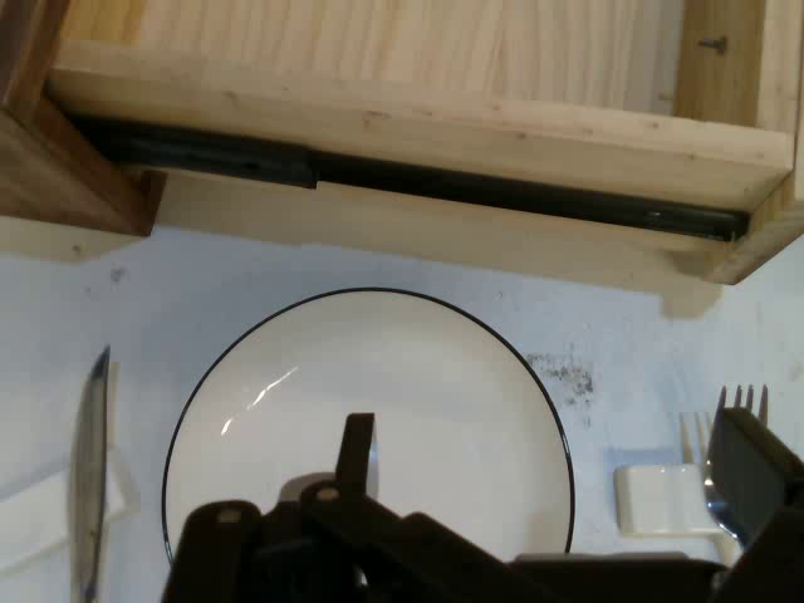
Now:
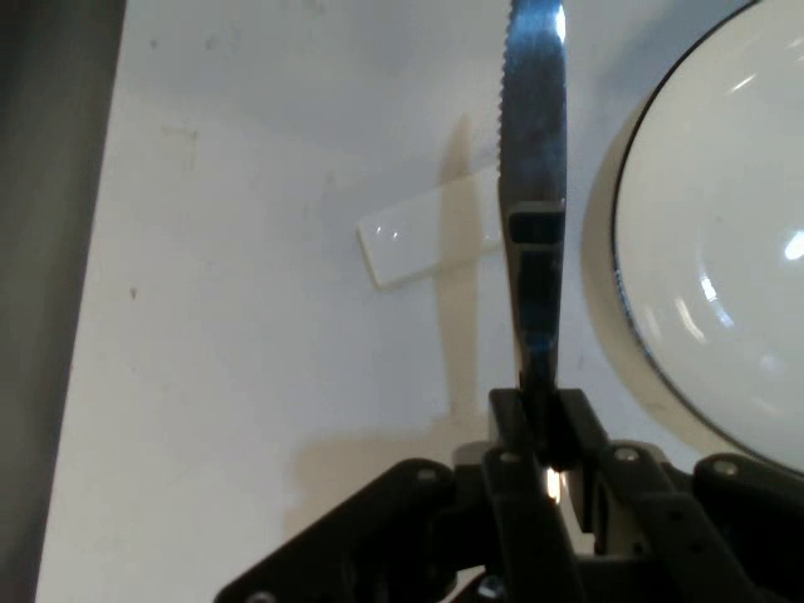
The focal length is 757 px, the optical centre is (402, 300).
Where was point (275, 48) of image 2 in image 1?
out of view
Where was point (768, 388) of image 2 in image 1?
out of view
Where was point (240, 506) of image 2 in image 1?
out of view
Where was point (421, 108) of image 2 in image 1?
[32, 413]
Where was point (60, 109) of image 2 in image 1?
out of view
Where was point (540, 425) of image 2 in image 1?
out of view
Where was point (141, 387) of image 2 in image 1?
out of view
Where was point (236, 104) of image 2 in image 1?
out of view
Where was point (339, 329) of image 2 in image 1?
out of view
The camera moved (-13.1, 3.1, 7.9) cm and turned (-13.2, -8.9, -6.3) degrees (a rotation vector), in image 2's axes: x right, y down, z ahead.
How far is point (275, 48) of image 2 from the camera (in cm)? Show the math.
Same point in image 1: out of view, so can't triangulate
Estimated depth: about 34.4 cm
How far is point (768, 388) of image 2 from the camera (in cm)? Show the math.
Same point in image 1: out of view, so can't triangulate
Estimated depth: about 28.7 cm
